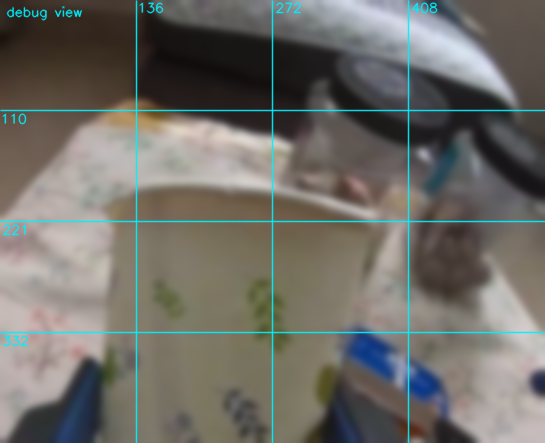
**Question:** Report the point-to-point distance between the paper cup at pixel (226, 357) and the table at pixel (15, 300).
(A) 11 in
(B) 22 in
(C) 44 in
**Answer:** A

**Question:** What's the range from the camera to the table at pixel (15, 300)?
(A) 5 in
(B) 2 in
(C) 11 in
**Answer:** C

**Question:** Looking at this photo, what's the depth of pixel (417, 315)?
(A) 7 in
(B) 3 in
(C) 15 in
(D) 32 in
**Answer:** C

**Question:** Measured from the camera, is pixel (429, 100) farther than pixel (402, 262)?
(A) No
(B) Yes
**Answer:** A

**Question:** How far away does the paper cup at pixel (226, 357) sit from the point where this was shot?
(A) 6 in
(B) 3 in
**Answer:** B

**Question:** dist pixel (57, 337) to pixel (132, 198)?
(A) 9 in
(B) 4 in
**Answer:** A

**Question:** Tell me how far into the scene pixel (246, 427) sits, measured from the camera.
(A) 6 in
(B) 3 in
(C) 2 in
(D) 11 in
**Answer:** B

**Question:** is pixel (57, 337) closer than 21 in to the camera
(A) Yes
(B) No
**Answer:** A

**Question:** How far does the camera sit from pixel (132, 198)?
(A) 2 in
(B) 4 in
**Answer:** B

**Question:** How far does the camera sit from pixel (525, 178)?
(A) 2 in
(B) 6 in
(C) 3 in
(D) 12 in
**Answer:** D

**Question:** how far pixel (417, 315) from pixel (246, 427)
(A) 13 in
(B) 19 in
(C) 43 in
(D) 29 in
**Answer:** A

